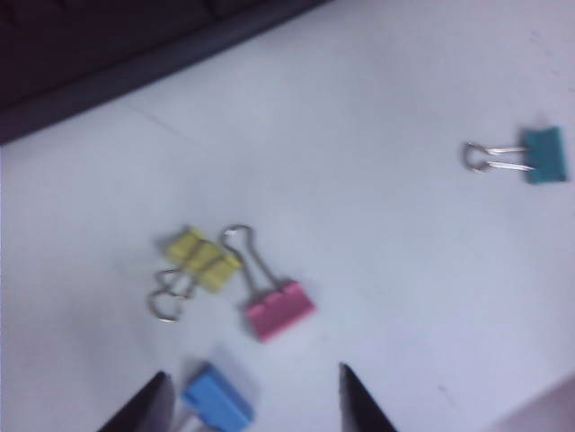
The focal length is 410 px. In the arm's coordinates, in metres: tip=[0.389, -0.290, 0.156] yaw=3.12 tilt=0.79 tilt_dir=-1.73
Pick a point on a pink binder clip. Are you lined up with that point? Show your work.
Pink binder clip: at (272, 312)
Where the gripper would land if it went straight down: (245, 360)
Error right in the image ~ 0.010 m
Error up in the image ~ 0.018 m
Image right, in the arm's axes = (cos(yaw), sin(yaw)) = (cos(3.12), sin(3.12)) = (-1.000, 0.022)
Image up, in the arm's axes = (-sin(yaw), cos(yaw)) = (-0.022, -1.000)
Move = error right * image right + error up * image up = 0.010 * (-1.000, 0.022) + 0.018 * (-0.022, -1.000) = (-0.010, -0.018) m
Target = tip + move = (0.389, -0.290) + (-0.010, -0.018) = (0.379, -0.308) m
Length of the move = sqrt((-0.010)**2 + (-0.018)**2) = 0.021 m
Lined up (within 0.02 m)? 0.021 >= 0.02, so no
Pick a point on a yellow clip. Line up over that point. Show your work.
Yellow clip: at (189, 256)
Where the gripper would land if it went straight down: (245, 360)
Error right in the image ~ -0.025 m
Error up in the image ~ 0.038 m
Image right, in the arm's axes = (cos(yaw), sin(yaw)) = (cos(3.12), sin(3.12)) = (-1.000, 0.022)
Image up, in the arm's axes = (-sin(yaw), cos(yaw)) = (-0.022, -1.000)
Move = error right * image right + error up * image up = -0.025 * (-1.000, 0.022) + 0.038 * (-0.022, -1.000) = (0.024, -0.039) m
Target = tip + move = (0.389, -0.290) + (0.024, -0.039) = (0.413, -0.329) m
Length of the move = sqrt(0.024**2 + (-0.039)**2) = 0.046 m
Lined up to begin with (within 0.02 m)? 0.046 >= 0.02, so no
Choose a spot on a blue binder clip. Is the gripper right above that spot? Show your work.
Blue binder clip: at (544, 166)
Where the gripper would land if it went straight down: (245, 360)
Error right in the image ~ 0.137 m
Error up in the image ~ 0.090 m
Image right, in the arm's axes = (cos(yaw), sin(yaw)) = (cos(3.12), sin(3.12)) = (-1.000, 0.022)
Image up, in the arm's axes = (-sin(yaw), cos(yaw)) = (-0.022, -1.000)
Move = error right * image right + error up * image up = 0.137 * (-1.000, 0.022) + 0.090 * (-0.022, -1.000) = (-0.139, -0.087) m
Target = tip + move = (0.389, -0.290) + (-0.139, -0.087) = (0.250, -0.377) m
Length of the move = sqrt((-0.139)**2 + (-0.087)**2) = 0.164 m
Lined up (within 0.02 m)? 0.164 >= 0.02, so no
